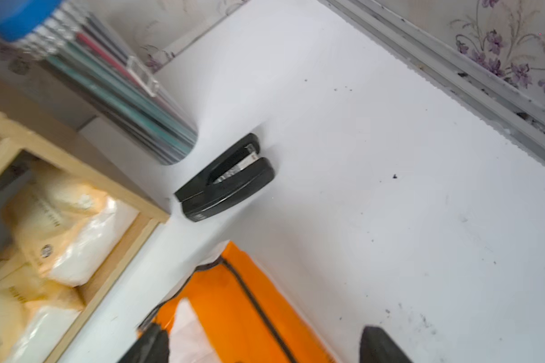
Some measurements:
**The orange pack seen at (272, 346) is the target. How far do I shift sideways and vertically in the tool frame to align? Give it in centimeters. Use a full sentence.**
To line the gripper up with the orange pack seen at (272, 346) in its own frame, it should move 0.9 centimeters right and 8.2 centimeters down.

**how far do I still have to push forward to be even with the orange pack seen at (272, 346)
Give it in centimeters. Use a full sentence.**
Moving straight along its axis, the tool tip reaches the level of the orange pack seen at (272, 346) after 5.7 centimeters.

